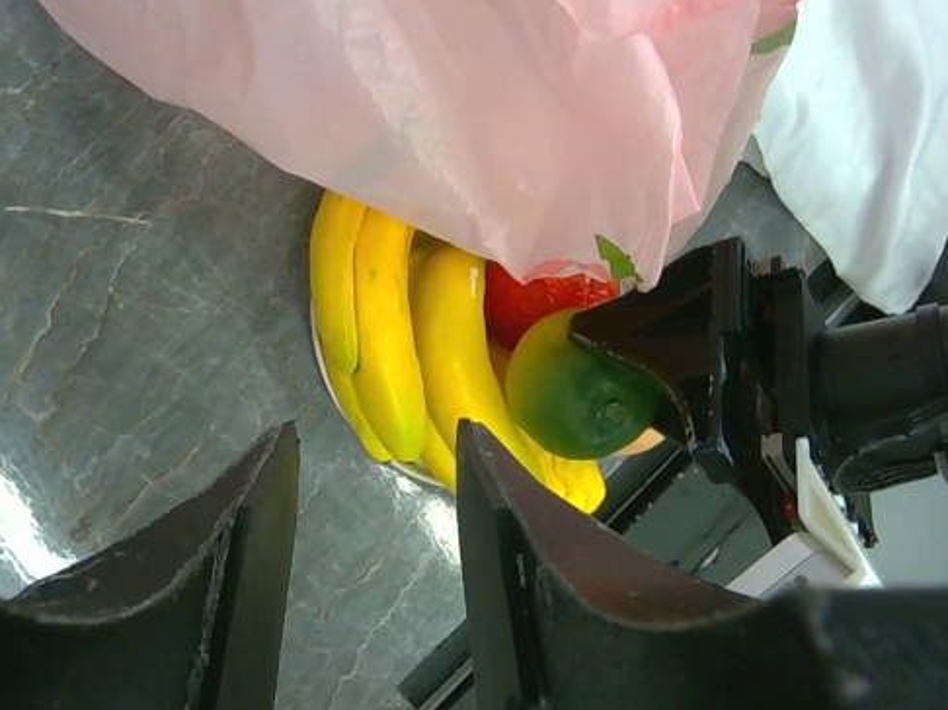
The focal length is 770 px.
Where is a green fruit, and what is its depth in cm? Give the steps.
Pixel: (574, 398)
Opposite edges: (521, 341), (628, 444)
Apparent size = sqrt((628 - 521)^2 + (444 - 341)^2) = 149 px
Physical size ≈ 7.0 cm
Depth = focal length * physical size / apparent size = 770 * 7.0 / 149 = 36.2 cm
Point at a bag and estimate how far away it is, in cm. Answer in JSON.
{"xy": [496, 57], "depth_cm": 26.6}
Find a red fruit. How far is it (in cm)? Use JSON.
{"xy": [517, 303], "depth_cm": 39.8}
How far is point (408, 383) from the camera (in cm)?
36.0
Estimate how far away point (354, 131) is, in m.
0.28
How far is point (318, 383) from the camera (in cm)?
42.6
